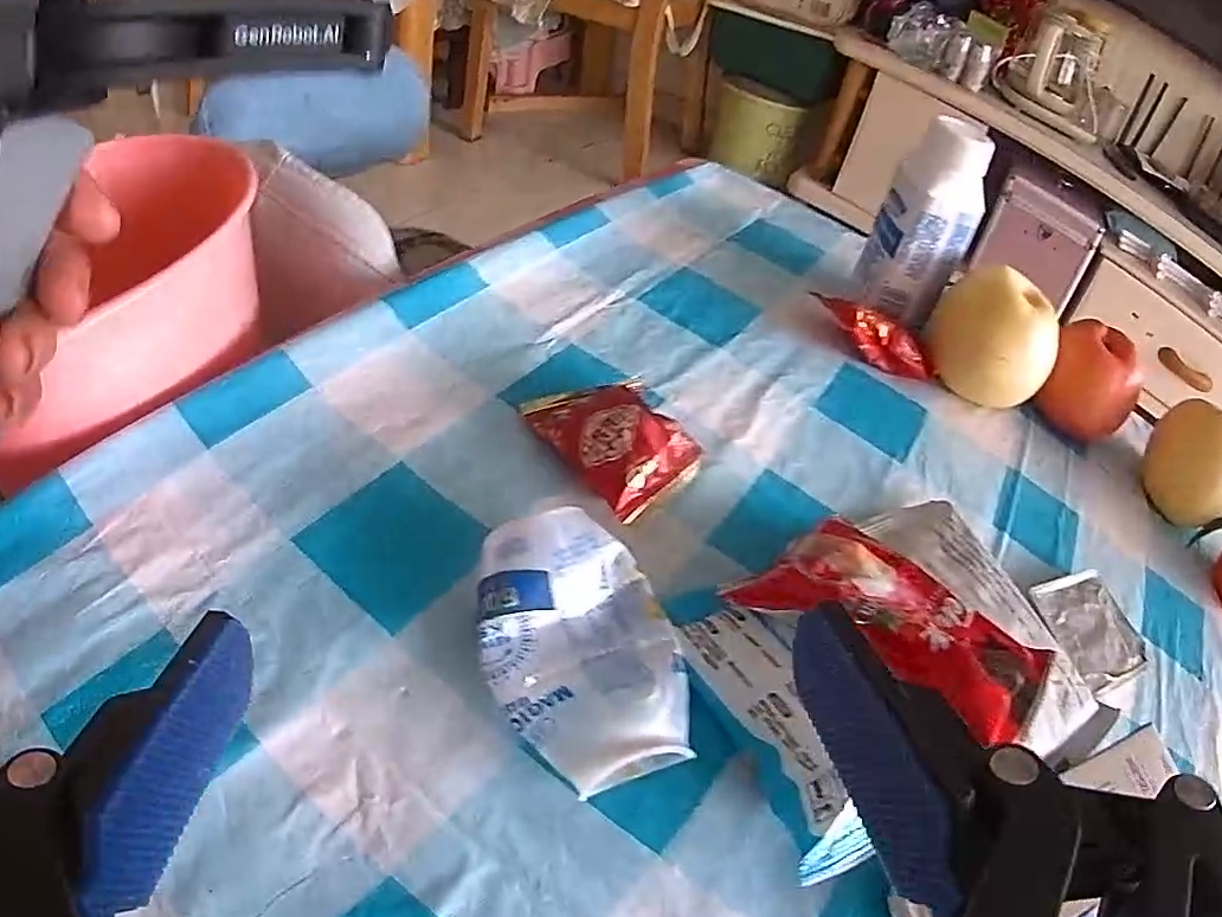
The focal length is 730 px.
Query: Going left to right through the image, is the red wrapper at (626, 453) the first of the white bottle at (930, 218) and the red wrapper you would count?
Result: yes
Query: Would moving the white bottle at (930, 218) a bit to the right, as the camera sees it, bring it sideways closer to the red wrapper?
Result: no
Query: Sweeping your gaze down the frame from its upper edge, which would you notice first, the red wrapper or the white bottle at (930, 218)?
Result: the white bottle
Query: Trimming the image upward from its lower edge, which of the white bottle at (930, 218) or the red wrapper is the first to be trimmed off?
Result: the red wrapper
